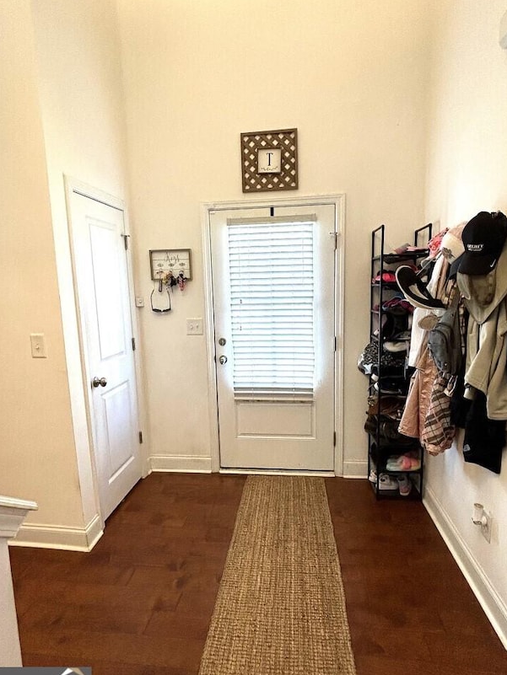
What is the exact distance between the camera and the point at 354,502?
2573 millimetres

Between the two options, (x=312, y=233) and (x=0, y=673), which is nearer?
(x=0, y=673)

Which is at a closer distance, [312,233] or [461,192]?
[461,192]

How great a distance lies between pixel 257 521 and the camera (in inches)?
94.3

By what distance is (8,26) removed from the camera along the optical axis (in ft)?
6.11

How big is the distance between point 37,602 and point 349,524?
1.75 meters

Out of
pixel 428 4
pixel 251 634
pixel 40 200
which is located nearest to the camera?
pixel 251 634

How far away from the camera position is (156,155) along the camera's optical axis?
2.80 m

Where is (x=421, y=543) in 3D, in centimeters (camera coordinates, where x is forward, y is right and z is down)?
(216, 98, 120)

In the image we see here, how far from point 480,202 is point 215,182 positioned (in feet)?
5.73

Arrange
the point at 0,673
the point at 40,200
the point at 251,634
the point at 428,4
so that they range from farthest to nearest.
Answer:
the point at 428,4, the point at 40,200, the point at 251,634, the point at 0,673

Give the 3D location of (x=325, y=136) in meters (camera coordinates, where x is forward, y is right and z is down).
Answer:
(2.63, 0.50, -1.40)

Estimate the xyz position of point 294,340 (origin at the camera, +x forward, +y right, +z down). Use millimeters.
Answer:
(2822, 313, 20)

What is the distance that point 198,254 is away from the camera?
2.86 m

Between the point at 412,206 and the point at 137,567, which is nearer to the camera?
the point at 137,567

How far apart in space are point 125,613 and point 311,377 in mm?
1821

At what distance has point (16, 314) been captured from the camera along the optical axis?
207 cm

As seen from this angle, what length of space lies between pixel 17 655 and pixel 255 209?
2587 mm

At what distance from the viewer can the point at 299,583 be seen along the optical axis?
188 centimetres

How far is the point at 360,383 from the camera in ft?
9.28

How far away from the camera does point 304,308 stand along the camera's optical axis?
2.79 meters

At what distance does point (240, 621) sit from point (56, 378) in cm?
154

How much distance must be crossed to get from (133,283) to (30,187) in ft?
3.45
